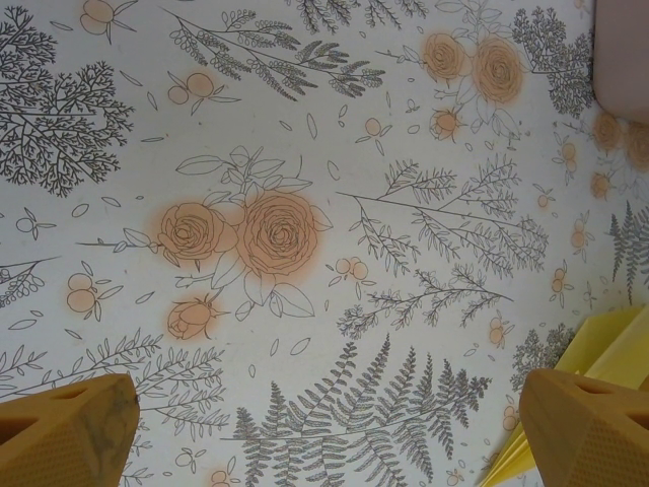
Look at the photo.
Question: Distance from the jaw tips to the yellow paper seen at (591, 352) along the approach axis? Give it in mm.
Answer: ~151 millimeters

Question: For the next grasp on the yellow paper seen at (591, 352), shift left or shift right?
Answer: right

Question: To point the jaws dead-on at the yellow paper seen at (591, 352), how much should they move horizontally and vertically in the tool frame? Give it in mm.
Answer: 188 millimeters to the right, 117 millimeters down

